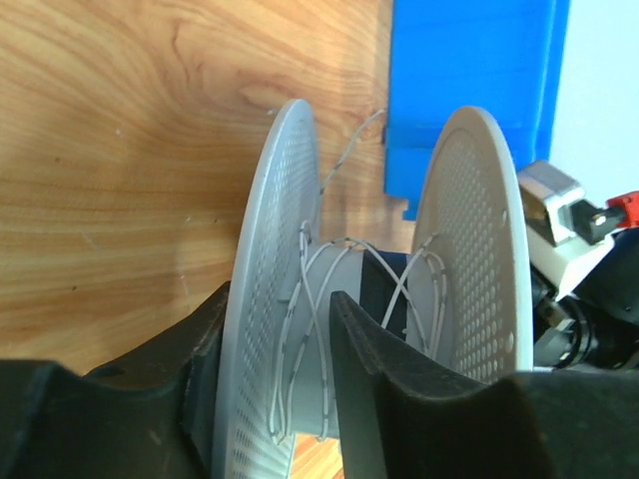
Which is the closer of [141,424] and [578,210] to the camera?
[141,424]

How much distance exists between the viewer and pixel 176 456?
0.068m

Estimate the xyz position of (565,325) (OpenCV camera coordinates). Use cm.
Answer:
(14.6, 5.1, 26.5)

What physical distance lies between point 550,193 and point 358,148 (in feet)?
0.433

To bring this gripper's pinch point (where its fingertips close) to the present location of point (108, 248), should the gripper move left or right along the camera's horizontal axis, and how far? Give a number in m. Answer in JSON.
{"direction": "left", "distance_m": 0.068}

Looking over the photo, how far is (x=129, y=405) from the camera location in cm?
4.7

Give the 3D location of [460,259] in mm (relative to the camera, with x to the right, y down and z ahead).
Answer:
(54, 8, 169)

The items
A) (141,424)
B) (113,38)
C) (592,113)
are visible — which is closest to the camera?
(141,424)

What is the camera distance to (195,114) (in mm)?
185

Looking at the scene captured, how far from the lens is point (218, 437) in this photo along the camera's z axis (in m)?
0.101

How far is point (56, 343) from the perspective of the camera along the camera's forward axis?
0.469 ft

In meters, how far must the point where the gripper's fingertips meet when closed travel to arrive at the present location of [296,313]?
0.016

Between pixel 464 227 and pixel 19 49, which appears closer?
pixel 19 49

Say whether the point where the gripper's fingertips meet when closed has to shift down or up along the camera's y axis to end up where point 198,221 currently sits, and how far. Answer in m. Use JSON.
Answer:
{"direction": "up", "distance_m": 0.028}

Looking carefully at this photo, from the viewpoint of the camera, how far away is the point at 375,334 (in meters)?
0.102

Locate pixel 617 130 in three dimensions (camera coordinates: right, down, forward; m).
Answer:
(0.437, -0.161, 0.664)

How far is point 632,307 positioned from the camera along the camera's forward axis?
0.969 feet

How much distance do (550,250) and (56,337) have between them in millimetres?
265

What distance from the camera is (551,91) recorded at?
41.8cm

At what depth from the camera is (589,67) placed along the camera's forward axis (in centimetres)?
67.5

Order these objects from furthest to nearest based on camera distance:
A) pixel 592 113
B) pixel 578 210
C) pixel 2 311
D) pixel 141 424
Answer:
1. pixel 592 113
2. pixel 578 210
3. pixel 2 311
4. pixel 141 424

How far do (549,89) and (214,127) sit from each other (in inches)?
13.94

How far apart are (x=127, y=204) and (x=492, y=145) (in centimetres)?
13.4

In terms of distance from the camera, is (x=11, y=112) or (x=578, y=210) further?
(x=578, y=210)

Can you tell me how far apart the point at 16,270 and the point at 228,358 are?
0.262 feet

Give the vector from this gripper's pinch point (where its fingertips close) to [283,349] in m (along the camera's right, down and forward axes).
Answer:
(-0.002, 0.020, 0.008)

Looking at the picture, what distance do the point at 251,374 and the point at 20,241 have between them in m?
0.084
